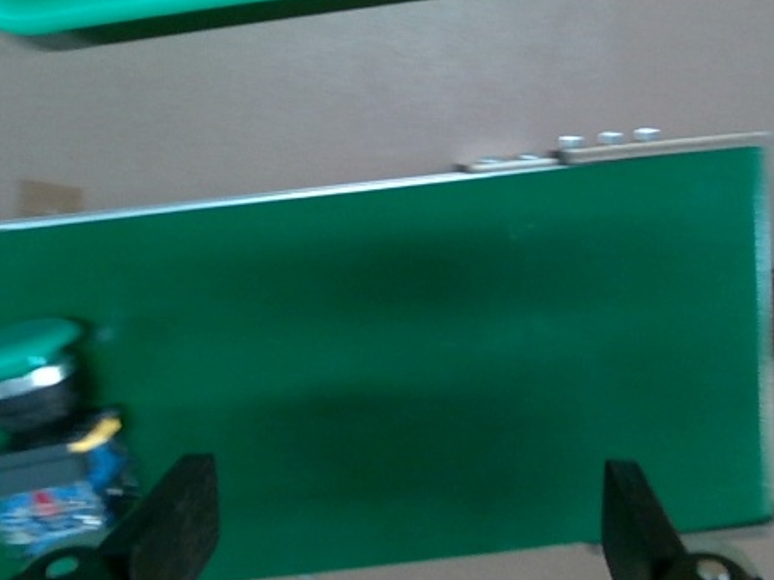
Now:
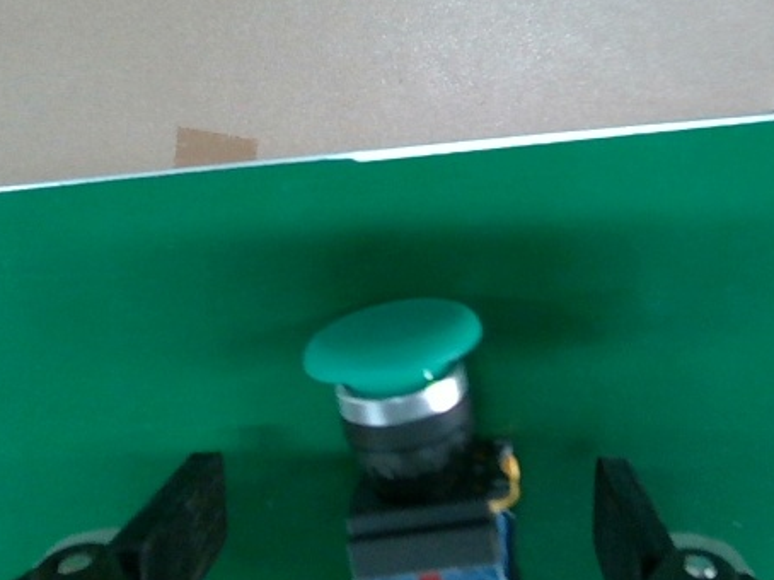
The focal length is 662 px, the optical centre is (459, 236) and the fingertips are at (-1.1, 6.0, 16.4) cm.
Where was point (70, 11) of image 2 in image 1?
out of view
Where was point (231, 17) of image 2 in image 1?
[57, 99]
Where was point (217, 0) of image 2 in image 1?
[46, 86]
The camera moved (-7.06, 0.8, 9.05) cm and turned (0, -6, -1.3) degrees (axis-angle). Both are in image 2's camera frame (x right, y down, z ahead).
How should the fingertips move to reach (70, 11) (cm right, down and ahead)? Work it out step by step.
In image 1: out of view, so can't triangulate
Estimated depth ≈ 22.7 cm
Right of the camera ≈ -13.5 cm
Down from the camera ≈ -7.8 cm
Offset = (right, down, depth) - fingertips = (-13.5, -7.8, 22.7) - (-1.1, 6.0, 16.4) = (-12.4, -13.8, 6.3) cm
Is that point where the fingertips would close? no
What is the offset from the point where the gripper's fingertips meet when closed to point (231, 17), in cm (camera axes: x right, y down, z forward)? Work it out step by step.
In image 1: (57, 99)
Lens distortion: small
Corrected for the turn = (57, 99) rotated by (0, 6, 1.3) degrees = (149, 99)
Parallax in x = 149 - 231 = -82 px
Pixels from centre = 149 - 459 = -310 px
Depth = (focal length × move right - pixels from centre × move ahead) / parallax = (662 × (-7.06) - (-310) × 9.05) / (-82) = (-4673.72 - (-2805.5)) / (-82) = -1868.22 / (-82) = 22.8 cm
Right of the camera = (x - centre x) × depth / focal length = (231 - 459) × 22.8 / 662 = -7.9 cm
Down from the camera = (y - centre y) × depth / focal length = (17 - 236) × 22.8 / 662 = -7.5 cm
Offset = (right, down, depth) - fingertips = (-7.9, -7.5, 22.8) - (-1.1, 6.0, 16.4) = (-6.8, -13.5, 6.4) cm
Is that point where the fingertips would close? no
